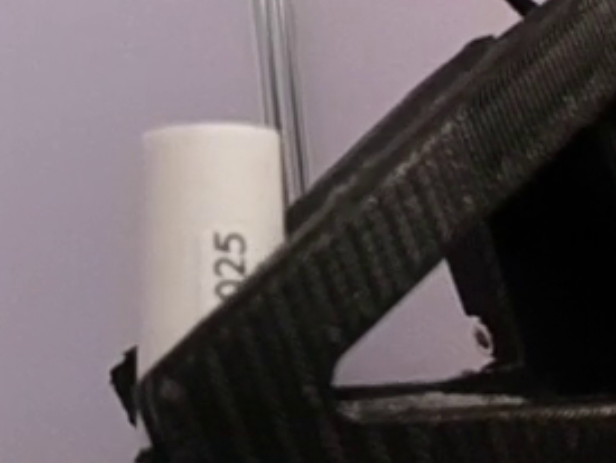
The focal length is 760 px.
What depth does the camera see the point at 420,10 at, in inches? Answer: 28.3
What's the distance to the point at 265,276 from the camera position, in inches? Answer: 2.6
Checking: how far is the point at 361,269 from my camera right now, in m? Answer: 0.064
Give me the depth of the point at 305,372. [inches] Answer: 2.5
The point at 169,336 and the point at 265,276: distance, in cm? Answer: 1.2
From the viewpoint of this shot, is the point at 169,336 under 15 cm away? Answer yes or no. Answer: yes
